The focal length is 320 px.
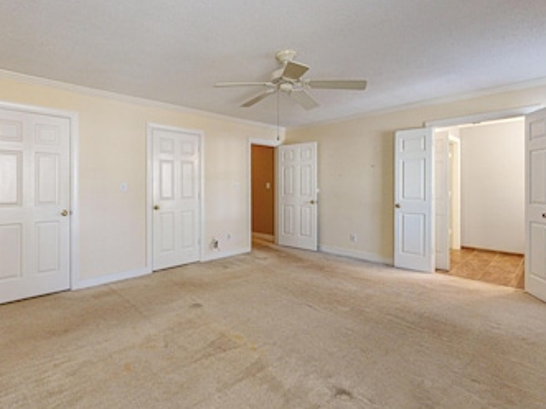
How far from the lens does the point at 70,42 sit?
7.66 feet

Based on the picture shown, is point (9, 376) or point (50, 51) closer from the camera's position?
point (9, 376)

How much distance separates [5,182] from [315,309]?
3.49 meters

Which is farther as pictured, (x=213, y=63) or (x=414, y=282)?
(x=414, y=282)

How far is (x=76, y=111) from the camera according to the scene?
3.43m

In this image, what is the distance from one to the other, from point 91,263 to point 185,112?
2503 millimetres

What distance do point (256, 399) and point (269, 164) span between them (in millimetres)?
5829

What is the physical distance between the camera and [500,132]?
6515 millimetres

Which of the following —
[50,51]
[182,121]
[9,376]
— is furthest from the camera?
[182,121]

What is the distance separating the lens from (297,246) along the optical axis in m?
6.36

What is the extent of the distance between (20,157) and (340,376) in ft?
12.0

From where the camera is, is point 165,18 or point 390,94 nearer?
point 165,18

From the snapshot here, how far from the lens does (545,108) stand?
154 inches

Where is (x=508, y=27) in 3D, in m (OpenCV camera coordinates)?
(1.72, -1.37, 2.68)

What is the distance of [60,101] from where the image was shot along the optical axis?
3.29m

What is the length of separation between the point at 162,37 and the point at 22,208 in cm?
243

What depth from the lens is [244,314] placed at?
3.16 meters

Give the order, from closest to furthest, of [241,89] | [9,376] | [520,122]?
[9,376] < [241,89] < [520,122]

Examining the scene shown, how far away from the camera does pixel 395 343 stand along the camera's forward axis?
2.79m

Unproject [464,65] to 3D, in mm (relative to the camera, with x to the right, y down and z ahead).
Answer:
(1809, -1412, 3438)

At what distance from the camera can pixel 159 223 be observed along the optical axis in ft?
14.6

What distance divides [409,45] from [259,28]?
134 centimetres

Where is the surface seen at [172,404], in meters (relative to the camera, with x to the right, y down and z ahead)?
(-0.62, 1.14, 1.85)
